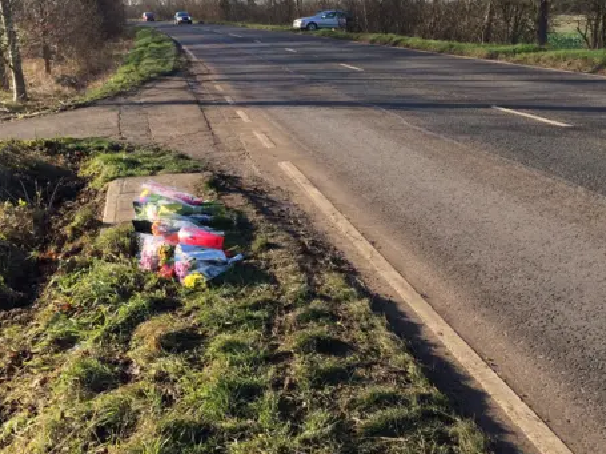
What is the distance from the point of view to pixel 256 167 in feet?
23.8

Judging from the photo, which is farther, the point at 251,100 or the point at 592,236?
the point at 251,100

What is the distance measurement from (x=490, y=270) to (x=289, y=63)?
647 inches

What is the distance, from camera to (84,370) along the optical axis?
3126 millimetres

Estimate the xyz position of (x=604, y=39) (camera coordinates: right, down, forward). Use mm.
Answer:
(11600, -7241, 23151)

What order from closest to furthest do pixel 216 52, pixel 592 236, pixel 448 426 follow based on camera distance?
pixel 448 426 → pixel 592 236 → pixel 216 52

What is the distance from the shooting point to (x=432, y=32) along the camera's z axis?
2942 cm

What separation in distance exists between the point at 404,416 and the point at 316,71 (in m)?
15.3

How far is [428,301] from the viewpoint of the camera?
3.92m

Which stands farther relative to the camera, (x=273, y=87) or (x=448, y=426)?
(x=273, y=87)

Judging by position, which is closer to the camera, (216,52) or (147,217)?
(147,217)

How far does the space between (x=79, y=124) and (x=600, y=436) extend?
9.42m

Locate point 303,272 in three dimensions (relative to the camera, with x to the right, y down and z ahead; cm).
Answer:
(0, 32, 422)

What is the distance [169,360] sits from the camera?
10.4 feet

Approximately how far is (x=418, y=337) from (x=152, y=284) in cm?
178

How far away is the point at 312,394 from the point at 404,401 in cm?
43

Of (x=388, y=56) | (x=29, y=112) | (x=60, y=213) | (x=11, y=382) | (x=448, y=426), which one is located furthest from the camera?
(x=388, y=56)

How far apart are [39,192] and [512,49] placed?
669 inches

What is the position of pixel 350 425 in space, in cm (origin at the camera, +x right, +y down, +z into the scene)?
(21, 87, 265)

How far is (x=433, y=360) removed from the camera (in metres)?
3.27

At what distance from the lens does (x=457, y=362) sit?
10.7 feet

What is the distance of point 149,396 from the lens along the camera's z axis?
9.57ft

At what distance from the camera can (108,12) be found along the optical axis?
3824 cm
